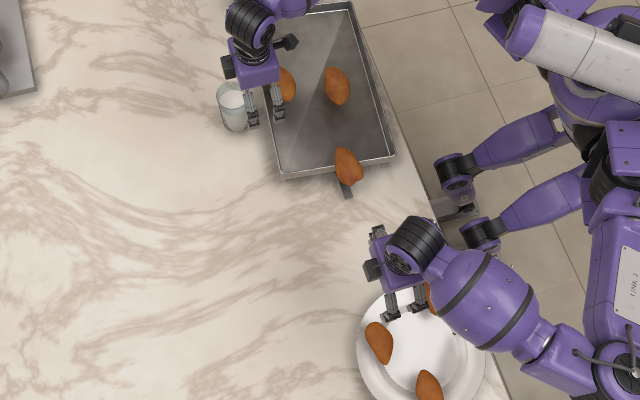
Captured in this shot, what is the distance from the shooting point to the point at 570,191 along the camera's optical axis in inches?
57.31

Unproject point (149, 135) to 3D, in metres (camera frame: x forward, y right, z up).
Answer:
(1.327, -0.404, 0.153)

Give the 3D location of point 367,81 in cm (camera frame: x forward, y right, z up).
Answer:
(140.1, 11.9, 29.7)

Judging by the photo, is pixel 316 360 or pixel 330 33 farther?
pixel 330 33

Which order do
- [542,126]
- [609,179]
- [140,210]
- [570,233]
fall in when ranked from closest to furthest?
[609,179] < [140,210] < [542,126] < [570,233]

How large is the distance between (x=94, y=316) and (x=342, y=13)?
37.47 inches

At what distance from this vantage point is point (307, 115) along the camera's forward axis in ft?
4.424

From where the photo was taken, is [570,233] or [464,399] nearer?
[464,399]

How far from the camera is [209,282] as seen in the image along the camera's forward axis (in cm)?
122.2

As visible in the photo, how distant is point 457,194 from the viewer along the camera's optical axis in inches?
69.82

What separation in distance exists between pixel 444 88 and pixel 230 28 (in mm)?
1531

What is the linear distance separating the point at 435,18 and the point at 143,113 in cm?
153.4

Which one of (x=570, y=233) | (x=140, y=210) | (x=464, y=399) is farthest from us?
(x=570, y=233)

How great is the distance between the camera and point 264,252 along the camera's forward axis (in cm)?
125.1

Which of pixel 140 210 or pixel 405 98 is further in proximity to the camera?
pixel 405 98

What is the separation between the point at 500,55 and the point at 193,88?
1515 mm

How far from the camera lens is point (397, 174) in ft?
4.376

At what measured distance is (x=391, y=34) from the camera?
238.2 cm

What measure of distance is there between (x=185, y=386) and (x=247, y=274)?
26.2cm

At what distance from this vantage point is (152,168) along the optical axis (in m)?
1.300

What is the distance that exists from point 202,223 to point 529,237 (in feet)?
4.479

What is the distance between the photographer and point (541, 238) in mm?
2122

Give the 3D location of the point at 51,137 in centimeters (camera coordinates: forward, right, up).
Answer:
(130.9, -62.8, 14.6)
